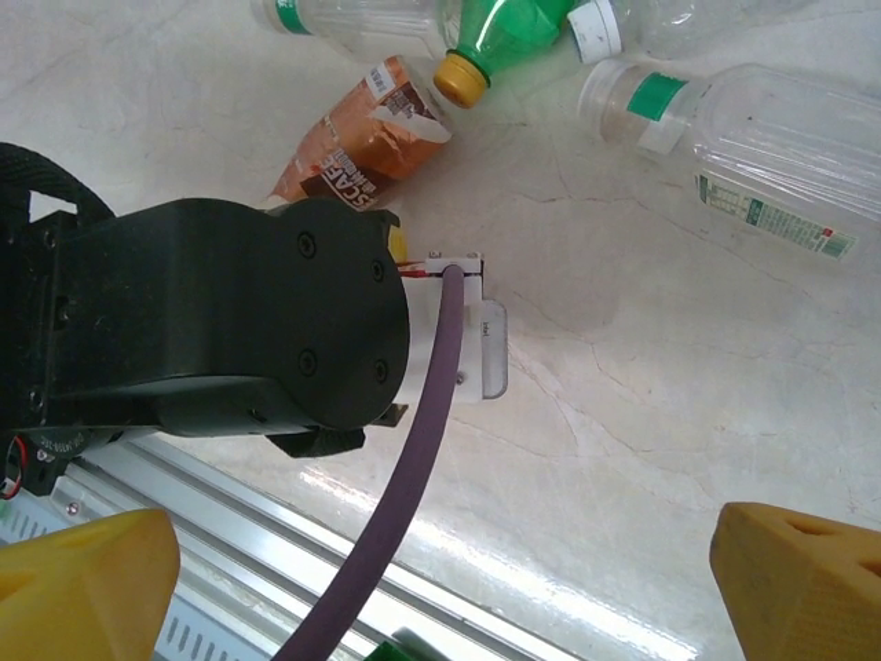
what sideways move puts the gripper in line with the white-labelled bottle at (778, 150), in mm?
Maybe 146 mm to the right.
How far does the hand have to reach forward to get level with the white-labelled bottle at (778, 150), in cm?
Roughly 17.5 cm ahead of the tips.
